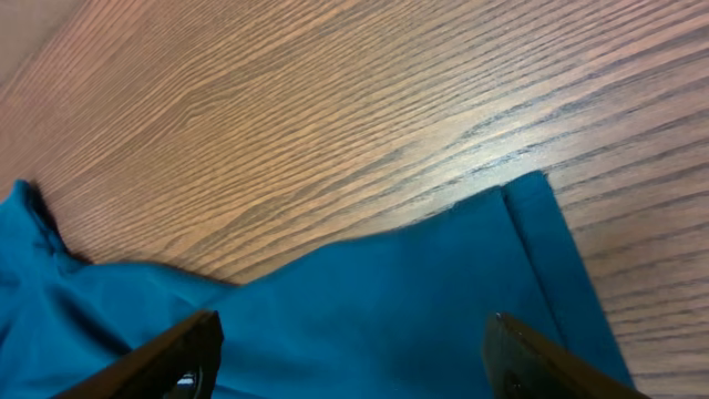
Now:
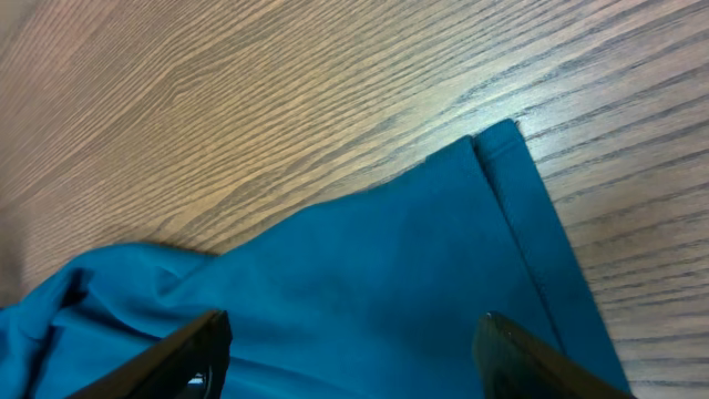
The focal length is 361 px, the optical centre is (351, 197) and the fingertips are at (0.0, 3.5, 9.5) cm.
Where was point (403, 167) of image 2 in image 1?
[408, 198]
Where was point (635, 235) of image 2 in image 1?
[633, 272]
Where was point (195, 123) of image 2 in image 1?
[207, 146]
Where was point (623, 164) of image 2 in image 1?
[621, 203]
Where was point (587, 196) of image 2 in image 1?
[587, 233]
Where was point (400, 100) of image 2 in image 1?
[407, 133]
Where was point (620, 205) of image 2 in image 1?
[619, 242]
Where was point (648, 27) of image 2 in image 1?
[643, 75]
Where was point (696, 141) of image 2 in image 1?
[690, 184]
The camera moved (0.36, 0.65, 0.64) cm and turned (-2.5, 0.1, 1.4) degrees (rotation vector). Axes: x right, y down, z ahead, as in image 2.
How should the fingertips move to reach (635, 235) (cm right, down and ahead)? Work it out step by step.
Match in image 1: (633, 272)
Lens distortion: small
Corrected for the turn = (633, 272) rotated by (2.5, -0.1, -1.4) degrees = (631, 249)
Disparity in y = 249 − 235 = 14 px
Pixels from centre = 249 − 197 = 52 px
Depth = (focal length × move down − pixels from centre × move ahead) ÷ disparity = (361 × 0.65 − 52 × 0.64) ÷ 14 = (234.65 − 33.28) ÷ 14 = 201.37 ÷ 14 = 14.4 cm
Right of the camera ≈ 11.5 cm
Down from the camera ≈ 1.5 cm
Offset = (right, down, depth) − fingertips = (11.5, 1.5, 14.4) − (0.0, 3.5, 9.5) = (11.5, -2.0, 4.9) cm
Between the fingers? no
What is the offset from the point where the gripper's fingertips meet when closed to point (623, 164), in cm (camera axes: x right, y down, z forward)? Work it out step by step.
Match in image 1: (621, 203)
Lens distortion: small
Corrected for the turn = (621, 203) rotated by (2.5, -0.1, -1.4) degrees = (620, 181)
Disparity in y = 181 − 164 = 17 px
Pixels from centre = 181 − 197 = -16 px
Depth = (focal length × move down − pixels from centre × move ahead) ÷ disparity = (361 × 0.65 − (-16) × 0.64) ÷ 17 = (234.65 − (-10.24)) ÷ 17 = 244.89 ÷ 17 = 14.4 cm
Right of the camera ≈ 11.0 cm
Down from the camera ≈ -1.3 cm
Offset = (right, down, depth) − fingertips = (11.0, -1.3, 14.4) − (0.0, 3.5, 9.5) = (11.0, -4.8, 4.9) cm
Between the fingers? no
